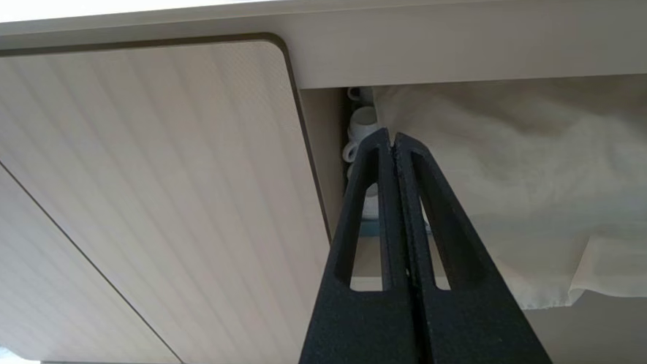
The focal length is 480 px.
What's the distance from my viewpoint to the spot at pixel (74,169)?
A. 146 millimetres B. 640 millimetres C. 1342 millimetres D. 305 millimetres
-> B
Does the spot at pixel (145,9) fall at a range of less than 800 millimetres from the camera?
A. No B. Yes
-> B
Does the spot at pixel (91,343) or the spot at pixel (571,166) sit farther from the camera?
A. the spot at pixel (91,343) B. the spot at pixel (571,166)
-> A
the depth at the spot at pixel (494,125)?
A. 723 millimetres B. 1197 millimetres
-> A
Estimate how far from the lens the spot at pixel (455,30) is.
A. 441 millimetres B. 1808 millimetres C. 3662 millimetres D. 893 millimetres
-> A
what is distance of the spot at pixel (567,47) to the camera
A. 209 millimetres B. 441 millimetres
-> B
